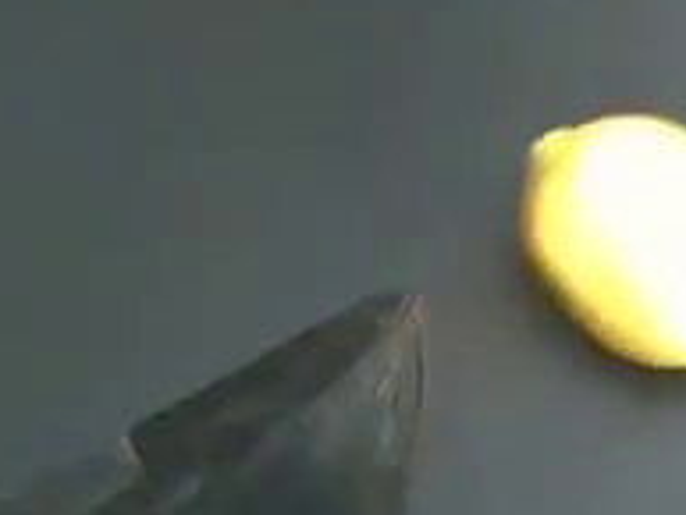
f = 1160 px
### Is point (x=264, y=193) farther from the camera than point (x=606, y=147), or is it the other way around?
point (x=264, y=193)

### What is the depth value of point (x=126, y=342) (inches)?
~12.0 inches

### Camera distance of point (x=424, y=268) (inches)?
~11.8 inches

